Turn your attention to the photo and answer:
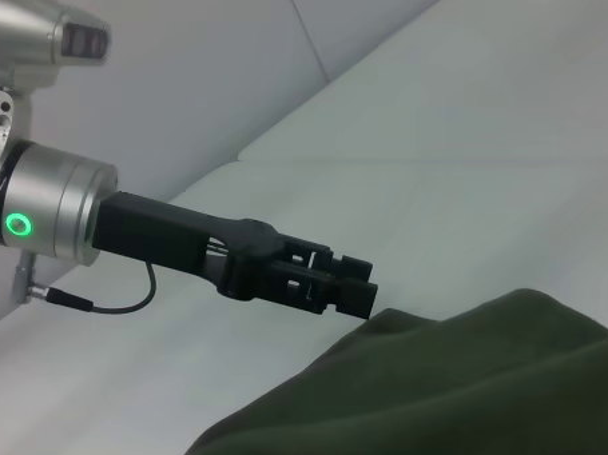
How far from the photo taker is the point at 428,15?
1.131m

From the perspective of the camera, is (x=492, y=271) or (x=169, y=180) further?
(x=169, y=180)

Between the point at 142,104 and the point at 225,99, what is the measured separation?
0.110m

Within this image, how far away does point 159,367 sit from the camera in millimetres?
593

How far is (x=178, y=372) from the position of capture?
574 mm

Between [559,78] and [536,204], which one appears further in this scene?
[559,78]

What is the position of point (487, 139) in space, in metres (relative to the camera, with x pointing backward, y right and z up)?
(-0.679, 0.152, 0.073)

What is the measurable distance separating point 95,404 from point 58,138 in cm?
39.7

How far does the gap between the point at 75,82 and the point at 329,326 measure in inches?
19.80

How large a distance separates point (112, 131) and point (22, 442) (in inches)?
16.90

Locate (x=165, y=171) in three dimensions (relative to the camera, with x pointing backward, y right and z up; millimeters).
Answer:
(-969, -166, 67)

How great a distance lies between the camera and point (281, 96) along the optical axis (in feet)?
3.451

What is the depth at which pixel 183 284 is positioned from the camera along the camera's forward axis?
70.9 centimetres

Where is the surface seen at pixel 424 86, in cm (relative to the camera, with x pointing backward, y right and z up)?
(-87.7, 12.9, 15.2)

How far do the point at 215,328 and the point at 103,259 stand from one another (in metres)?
0.309

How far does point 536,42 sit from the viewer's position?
83.1 cm

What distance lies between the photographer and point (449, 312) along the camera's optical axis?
48.2cm

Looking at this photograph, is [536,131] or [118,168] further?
[118,168]

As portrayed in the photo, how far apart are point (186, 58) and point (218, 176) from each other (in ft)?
0.493

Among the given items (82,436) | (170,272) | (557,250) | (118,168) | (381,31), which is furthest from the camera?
(381,31)

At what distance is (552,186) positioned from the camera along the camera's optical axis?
560 millimetres

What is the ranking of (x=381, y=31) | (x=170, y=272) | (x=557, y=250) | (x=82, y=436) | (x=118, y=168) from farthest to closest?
(x=381, y=31) > (x=118, y=168) > (x=170, y=272) > (x=82, y=436) > (x=557, y=250)

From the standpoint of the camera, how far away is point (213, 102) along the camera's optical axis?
99.5cm
